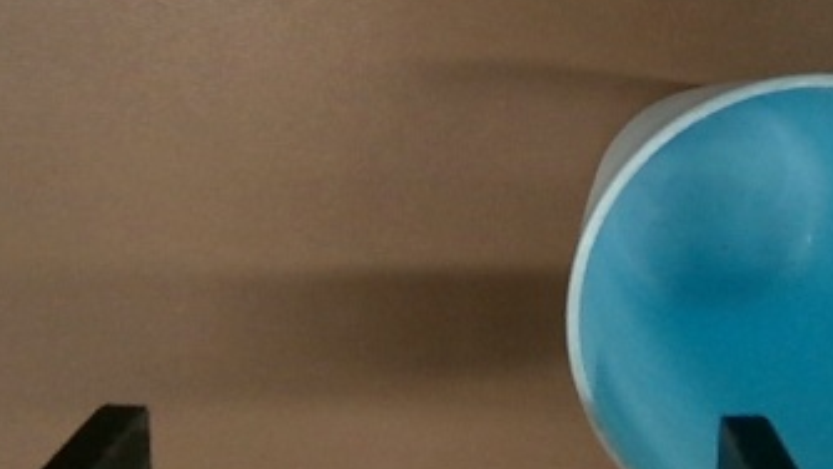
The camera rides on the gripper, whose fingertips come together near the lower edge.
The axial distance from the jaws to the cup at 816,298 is 6 cm.
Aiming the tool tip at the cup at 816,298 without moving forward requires 8 cm to the right and 1 cm up.
